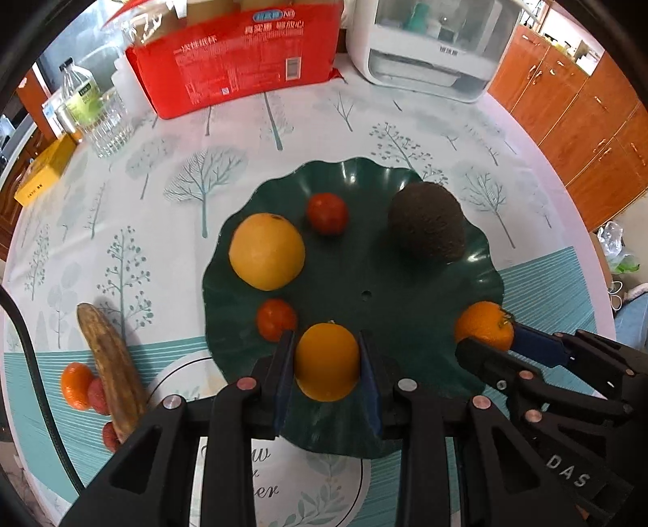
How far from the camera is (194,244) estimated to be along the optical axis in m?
0.206

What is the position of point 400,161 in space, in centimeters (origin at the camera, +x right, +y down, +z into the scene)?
(8.8, -12.8, 25.2)

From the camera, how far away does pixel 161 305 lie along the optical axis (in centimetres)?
18.5

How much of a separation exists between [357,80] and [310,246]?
0.327m

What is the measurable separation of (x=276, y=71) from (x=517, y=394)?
0.416m

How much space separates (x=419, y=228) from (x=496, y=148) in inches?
11.53

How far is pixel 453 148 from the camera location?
0.271m

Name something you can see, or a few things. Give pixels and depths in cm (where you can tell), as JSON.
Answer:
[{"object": "brown banana", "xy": [111, 367]}, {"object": "stemmed orange", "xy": [484, 326], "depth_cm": 11.5}, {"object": "dark green plate", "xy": [405, 324], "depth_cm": 18.4}, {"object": "white appliance", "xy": [438, 45]}, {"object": "glass bottle", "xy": [83, 101]}, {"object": "red tomato", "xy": [327, 214], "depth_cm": 18.9}]

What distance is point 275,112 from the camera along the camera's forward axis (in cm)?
27.5

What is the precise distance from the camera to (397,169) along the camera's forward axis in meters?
0.212

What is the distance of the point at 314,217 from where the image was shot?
19.1 centimetres

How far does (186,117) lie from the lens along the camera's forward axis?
27.3 centimetres

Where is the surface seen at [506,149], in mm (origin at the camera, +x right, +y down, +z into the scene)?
(305, -207, 291)

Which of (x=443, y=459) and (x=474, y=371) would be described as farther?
(x=474, y=371)

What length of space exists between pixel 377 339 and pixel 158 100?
407 mm

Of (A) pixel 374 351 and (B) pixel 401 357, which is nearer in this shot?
(A) pixel 374 351

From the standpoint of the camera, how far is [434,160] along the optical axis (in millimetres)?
258

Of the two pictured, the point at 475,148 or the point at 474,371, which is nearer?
the point at 474,371
